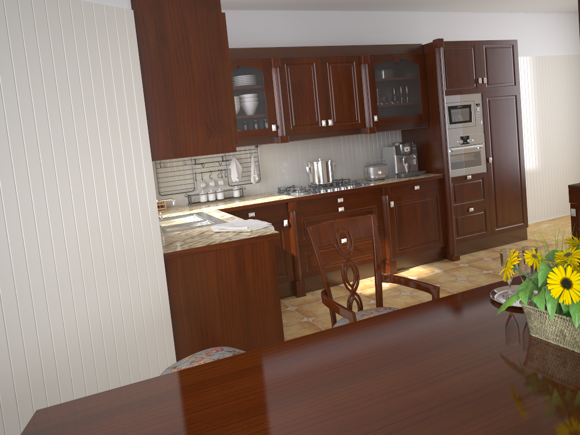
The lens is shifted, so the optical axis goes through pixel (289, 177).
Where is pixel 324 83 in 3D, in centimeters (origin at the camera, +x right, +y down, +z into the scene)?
(30, -80, 425)

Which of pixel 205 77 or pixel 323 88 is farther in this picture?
pixel 323 88

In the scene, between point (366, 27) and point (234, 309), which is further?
point (366, 27)

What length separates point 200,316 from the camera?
2.48 metres

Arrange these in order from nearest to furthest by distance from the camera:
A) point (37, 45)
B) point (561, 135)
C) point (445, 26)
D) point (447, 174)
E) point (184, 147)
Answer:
point (37, 45)
point (184, 147)
point (447, 174)
point (445, 26)
point (561, 135)

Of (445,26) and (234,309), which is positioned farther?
(445,26)

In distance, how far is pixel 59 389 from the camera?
6.25 feet

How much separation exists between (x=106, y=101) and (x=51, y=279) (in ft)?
2.47

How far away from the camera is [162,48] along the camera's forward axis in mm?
2383

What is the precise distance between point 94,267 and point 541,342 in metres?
1.63

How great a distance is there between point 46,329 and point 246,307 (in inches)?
39.2

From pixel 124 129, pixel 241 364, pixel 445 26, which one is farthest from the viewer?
pixel 445 26

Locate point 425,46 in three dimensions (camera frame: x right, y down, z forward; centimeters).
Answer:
(126, -122, 464)

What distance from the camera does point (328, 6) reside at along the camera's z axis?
459cm

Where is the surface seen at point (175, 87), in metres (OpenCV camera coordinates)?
(-0.55, -0.43, 2.41)

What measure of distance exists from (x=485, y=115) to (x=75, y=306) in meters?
4.11

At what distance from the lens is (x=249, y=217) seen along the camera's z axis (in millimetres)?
3883

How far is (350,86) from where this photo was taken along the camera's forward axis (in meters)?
4.35

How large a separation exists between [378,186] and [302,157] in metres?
0.79

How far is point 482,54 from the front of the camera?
4.79 m

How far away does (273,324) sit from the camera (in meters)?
2.65

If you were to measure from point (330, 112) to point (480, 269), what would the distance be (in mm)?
1869

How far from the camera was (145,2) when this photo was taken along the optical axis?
92.2 inches
